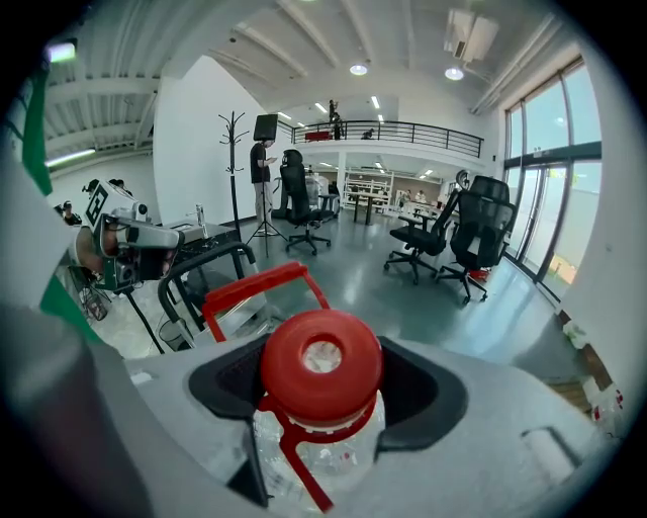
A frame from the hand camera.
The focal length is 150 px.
real distance the surface at (x=294, y=152) to the surface at (x=341, y=166) (metres):
4.82
the surface at (x=341, y=166) depth value (metres):
5.42
range to the surface at (x=336, y=146) (metres):
5.11
the surface at (x=357, y=283)–the surface at (x=294, y=238) distance (metres):
1.21
